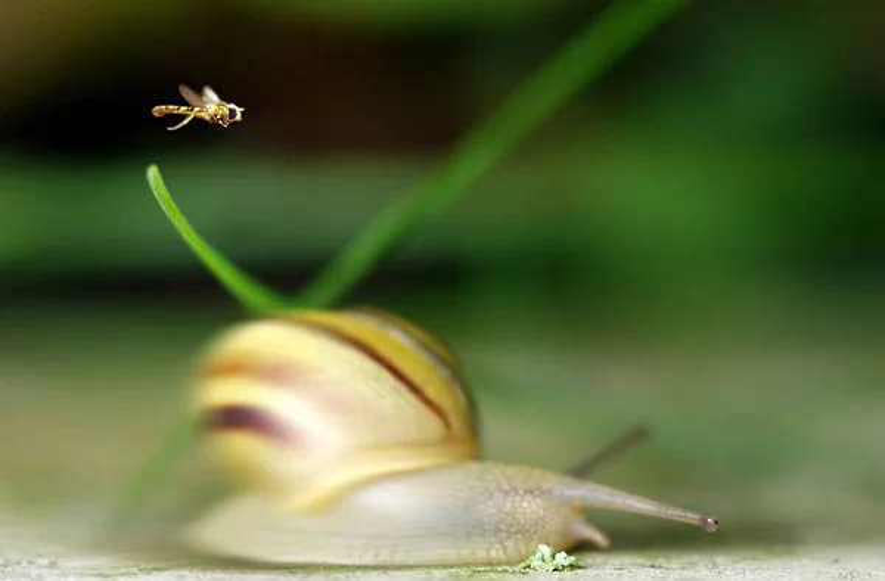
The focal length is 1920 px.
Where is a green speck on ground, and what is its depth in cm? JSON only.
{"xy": [549, 561], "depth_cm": 13.9}
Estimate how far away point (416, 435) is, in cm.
15.7
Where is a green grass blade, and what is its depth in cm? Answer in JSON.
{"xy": [214, 257], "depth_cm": 14.6}
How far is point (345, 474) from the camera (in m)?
0.159
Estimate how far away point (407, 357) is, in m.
0.160
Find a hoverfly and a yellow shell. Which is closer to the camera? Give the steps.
Hoverfly: at (201, 108), depth ≈ 13.8 cm
Yellow shell: at (329, 404), depth ≈ 15.9 cm
Depths: 13.8 < 15.9
Closer to the camera: hoverfly
